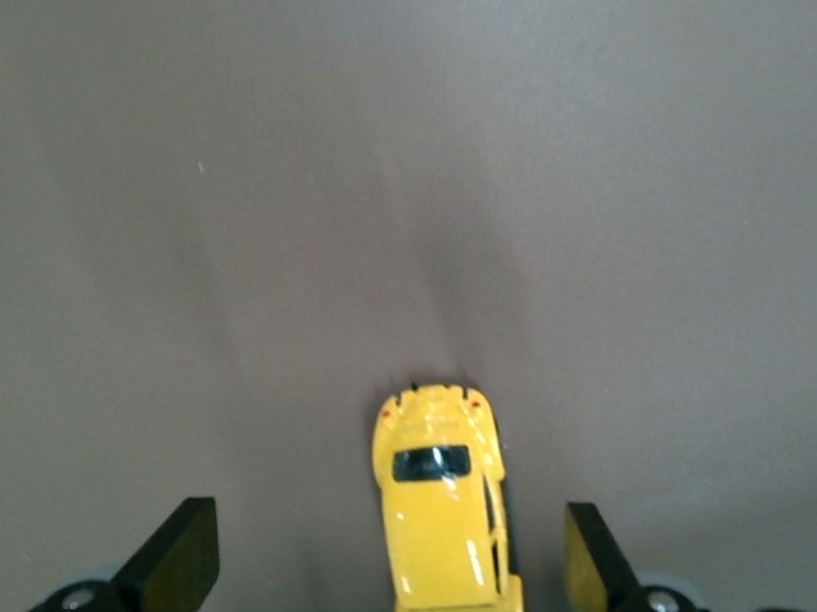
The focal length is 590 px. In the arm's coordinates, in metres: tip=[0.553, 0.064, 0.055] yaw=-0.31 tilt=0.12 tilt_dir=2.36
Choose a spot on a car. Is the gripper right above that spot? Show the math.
Car: pixel (442, 540)
Spot straight below the gripper: (410, 477)
Offset right in the picture ~ 0.011 m
Offset up in the picture ~ -0.021 m
Picture right, in the arm's axes = (cos(yaw), sin(yaw)) = (cos(-0.31), sin(-0.31)) = (0.952, -0.305)
Picture up, in the arm's axes = (-sin(yaw), cos(yaw)) = (0.305, 0.952)
Move = offset right * picture right + offset up * picture up = 0.011 * (0.952, -0.305) + (-0.021) * (0.305, 0.952) = (0.004, -0.023) m
Goal = tip + move = (0.553, 0.064) + (0.004, -0.023) = (0.557, 0.041) m
Distance to move = sqrt(0.004**2 + (-0.023)**2) = 0.023 m
Lined up (within 0.02 m)? 0.023 >= 0.02, so no
